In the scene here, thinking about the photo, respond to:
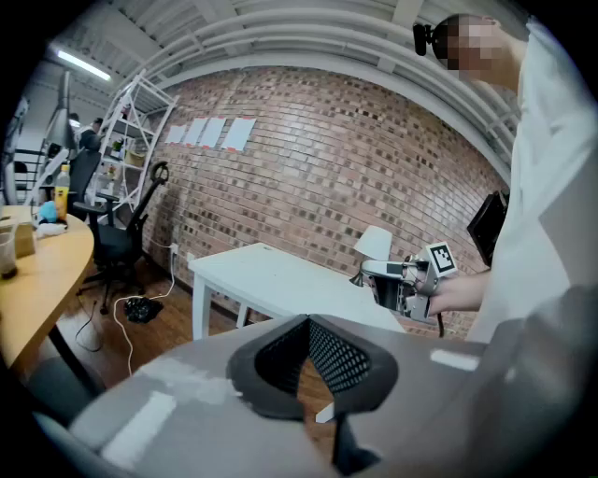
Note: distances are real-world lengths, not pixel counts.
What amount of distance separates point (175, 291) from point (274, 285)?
1297 mm

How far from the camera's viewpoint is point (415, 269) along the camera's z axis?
0.859 feet

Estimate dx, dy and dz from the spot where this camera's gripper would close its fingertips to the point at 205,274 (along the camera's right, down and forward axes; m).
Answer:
(-0.319, 0.045, 0.280)

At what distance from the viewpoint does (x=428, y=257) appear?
0.832 feet

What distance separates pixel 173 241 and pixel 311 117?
1627 millimetres

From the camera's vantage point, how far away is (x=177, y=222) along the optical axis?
1056mm

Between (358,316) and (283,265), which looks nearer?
(358,316)

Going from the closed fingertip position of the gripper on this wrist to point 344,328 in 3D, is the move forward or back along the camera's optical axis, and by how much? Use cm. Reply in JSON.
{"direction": "back", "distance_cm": 2.4}

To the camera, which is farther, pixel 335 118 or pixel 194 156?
pixel 194 156

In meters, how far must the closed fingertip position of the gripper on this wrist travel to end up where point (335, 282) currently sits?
0.657

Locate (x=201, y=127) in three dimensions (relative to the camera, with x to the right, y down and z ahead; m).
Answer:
(-0.966, -1.111, 0.935)

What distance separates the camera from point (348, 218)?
35.16 inches

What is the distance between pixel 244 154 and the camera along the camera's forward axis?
0.925 metres

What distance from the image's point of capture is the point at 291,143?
879 mm

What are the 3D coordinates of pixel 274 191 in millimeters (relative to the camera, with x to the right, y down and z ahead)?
(-200, -362, 931)

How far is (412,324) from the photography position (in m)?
0.900

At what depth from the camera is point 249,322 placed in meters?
1.062

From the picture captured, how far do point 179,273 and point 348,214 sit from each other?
1595 millimetres

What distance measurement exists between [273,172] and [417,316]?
1.058 meters

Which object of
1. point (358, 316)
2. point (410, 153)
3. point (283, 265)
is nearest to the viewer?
point (358, 316)

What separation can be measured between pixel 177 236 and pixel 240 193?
78.3 cm

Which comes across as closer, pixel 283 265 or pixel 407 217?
pixel 283 265

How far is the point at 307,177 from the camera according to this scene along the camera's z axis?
2.935 ft

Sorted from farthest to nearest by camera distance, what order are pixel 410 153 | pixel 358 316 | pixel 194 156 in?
1. pixel 194 156
2. pixel 410 153
3. pixel 358 316

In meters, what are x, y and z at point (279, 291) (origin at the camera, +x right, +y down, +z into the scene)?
(-0.077, 0.159, 0.451)

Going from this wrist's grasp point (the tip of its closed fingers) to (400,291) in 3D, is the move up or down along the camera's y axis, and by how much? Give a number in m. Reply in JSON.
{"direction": "down", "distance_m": 0.059}

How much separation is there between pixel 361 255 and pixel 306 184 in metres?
0.604
